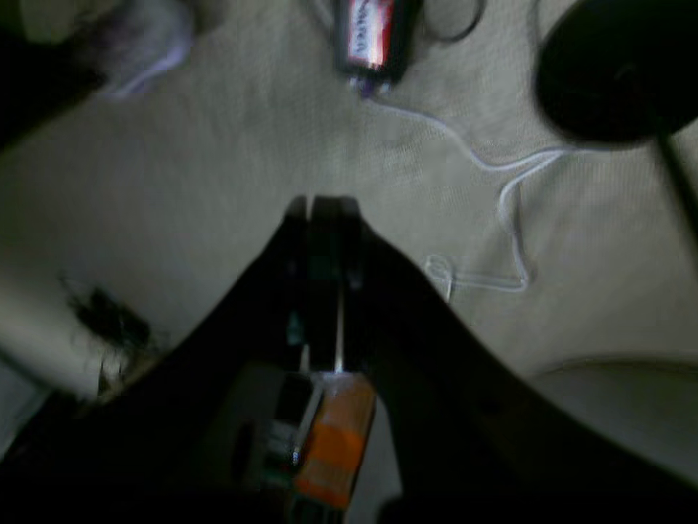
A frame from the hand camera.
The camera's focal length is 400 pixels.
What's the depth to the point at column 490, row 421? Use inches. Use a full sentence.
The point at column 490, row 421 has a depth from the camera of 2 in.
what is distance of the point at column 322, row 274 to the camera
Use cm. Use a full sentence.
From where the picture was taken, the point at column 322, row 274 is about 9 cm away.
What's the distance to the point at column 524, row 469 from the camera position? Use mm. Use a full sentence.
From the viewpoint of this photo, the point at column 524, row 469 is 47 mm away.
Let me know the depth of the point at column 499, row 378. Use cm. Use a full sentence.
Along the camera's viewing axis, the point at column 499, row 378 is 6 cm out.
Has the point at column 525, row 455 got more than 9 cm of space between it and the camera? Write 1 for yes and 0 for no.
0
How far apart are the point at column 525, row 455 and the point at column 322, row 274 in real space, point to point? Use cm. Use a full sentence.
distance from the point at column 525, row 455 to the point at column 322, row 274 is roughly 5 cm
